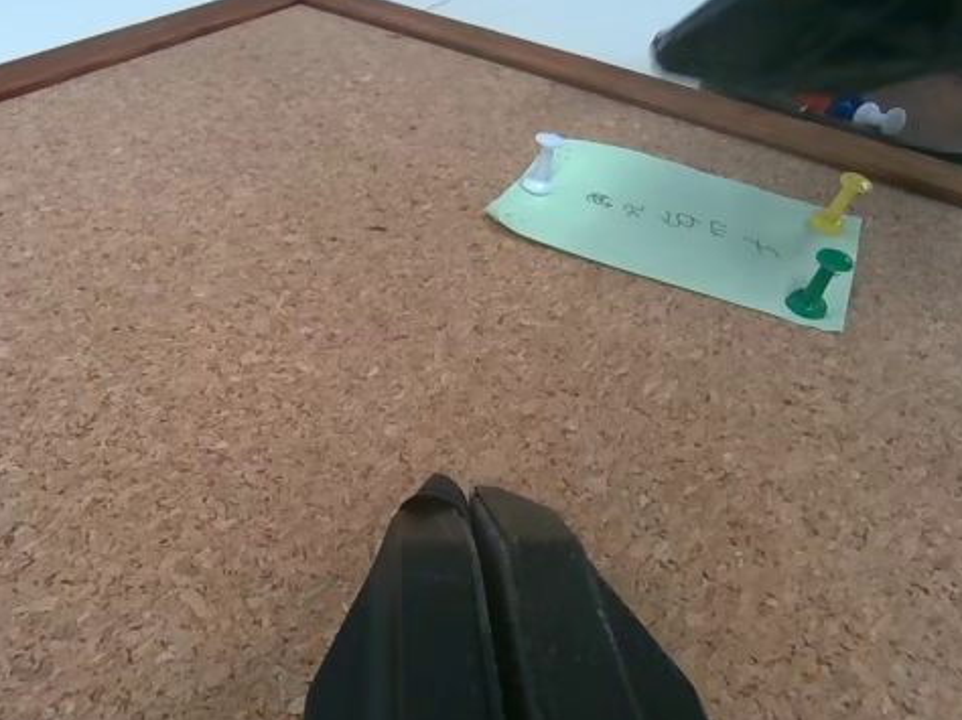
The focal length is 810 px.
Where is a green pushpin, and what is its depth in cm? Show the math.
Location: (804, 301)
Edges: (801, 314), (839, 250)
Apparent size = sqrt((839 - 801)**2 + (314 - 250)**2) = 74 px
Physical size ~ 1.4 cm
Depth = focal length * physical size / apparent size = 810 * 1.4 / 74 = 15.3 cm
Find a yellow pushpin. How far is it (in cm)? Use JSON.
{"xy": [829, 220], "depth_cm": 18.0}
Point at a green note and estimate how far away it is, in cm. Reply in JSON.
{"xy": [638, 213], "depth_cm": 18.0}
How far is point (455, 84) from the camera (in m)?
0.233
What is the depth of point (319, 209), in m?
0.178
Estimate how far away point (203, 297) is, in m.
0.152
